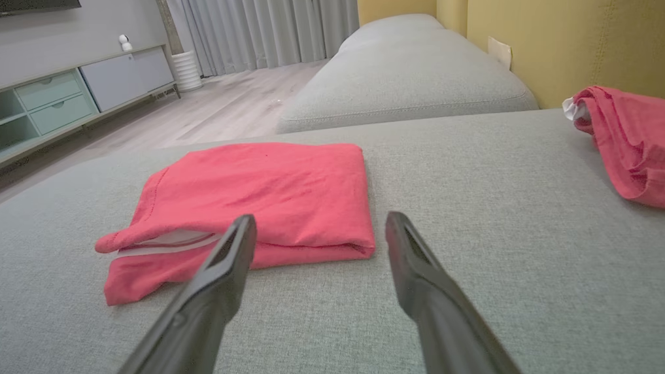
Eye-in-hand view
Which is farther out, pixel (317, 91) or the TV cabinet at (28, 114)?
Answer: The TV cabinet at (28, 114) sits farther back.
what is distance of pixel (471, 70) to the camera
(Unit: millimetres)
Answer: Around 746 mm.
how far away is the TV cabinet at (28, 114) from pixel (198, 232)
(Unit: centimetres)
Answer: About 228.5 cm.
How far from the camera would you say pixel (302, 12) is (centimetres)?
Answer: 359.6 cm from the camera.
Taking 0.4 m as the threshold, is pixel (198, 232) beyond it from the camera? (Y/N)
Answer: N
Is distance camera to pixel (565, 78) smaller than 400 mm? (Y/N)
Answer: N
